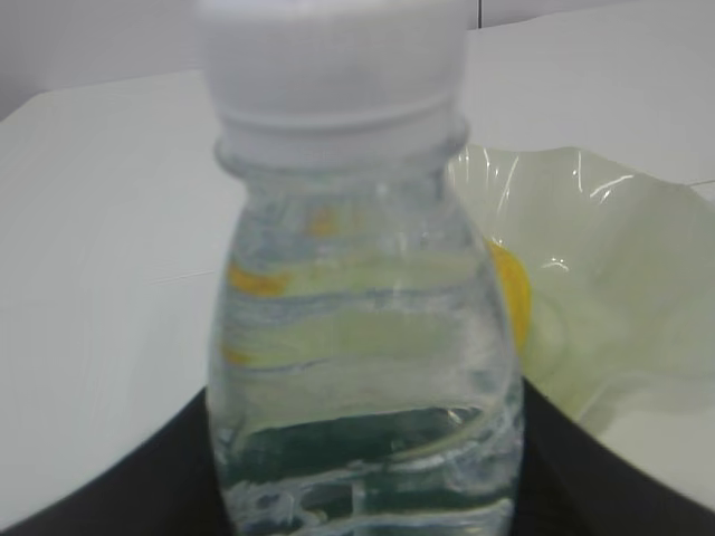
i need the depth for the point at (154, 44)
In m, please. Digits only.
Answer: 0.833
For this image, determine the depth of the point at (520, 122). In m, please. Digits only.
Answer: 0.516
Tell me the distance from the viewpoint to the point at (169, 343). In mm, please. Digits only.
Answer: 303
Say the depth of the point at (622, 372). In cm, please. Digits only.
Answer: 24.4
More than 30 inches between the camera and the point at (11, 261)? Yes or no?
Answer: No
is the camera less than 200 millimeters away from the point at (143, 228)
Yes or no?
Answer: No
